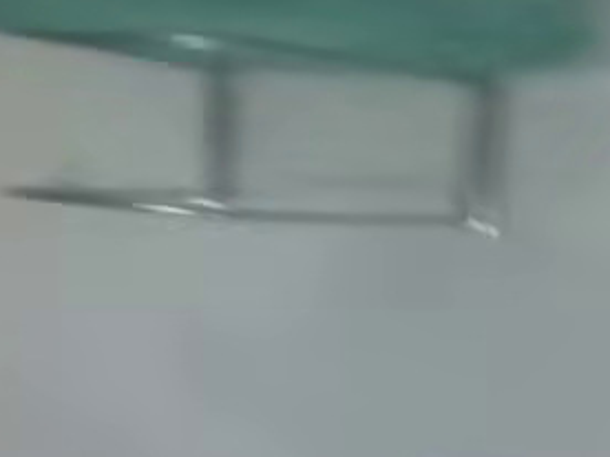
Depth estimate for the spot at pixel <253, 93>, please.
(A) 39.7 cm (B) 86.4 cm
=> (A)
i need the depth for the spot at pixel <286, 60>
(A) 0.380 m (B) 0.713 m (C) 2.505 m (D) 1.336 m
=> (A)
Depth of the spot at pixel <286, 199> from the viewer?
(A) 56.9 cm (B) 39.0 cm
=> (B)
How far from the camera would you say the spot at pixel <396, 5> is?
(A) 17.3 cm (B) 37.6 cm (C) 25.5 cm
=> (C)
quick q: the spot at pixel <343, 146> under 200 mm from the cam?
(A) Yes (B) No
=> (B)
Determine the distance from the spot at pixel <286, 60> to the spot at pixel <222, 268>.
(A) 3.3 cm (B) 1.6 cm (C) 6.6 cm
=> (C)
